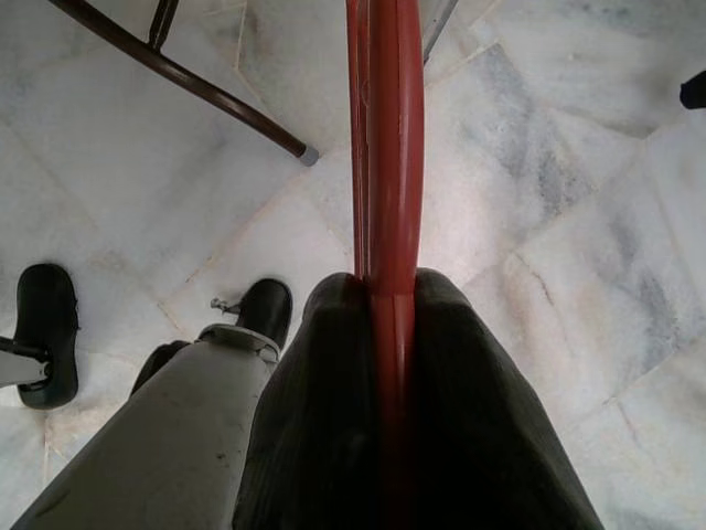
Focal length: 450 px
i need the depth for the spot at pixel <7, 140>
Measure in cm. 58.6cm
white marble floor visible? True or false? true
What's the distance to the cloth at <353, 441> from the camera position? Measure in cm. cloth not visible
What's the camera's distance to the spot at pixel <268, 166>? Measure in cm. 61.1cm
